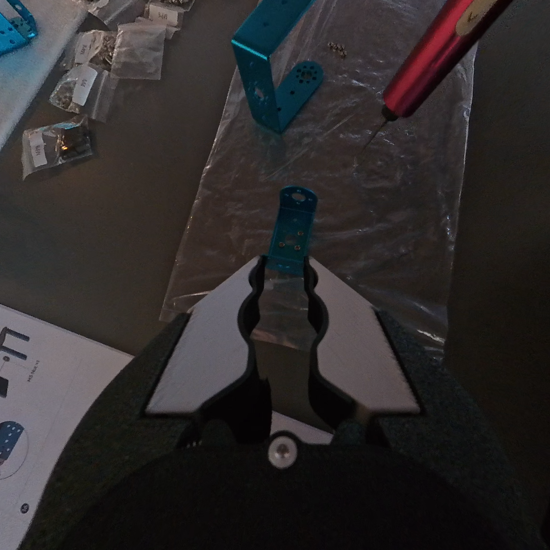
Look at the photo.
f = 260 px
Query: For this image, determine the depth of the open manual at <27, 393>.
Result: 17.6 cm
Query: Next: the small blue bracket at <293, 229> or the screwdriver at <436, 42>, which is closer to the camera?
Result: the screwdriver
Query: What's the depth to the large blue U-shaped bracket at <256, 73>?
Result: 15.8 cm
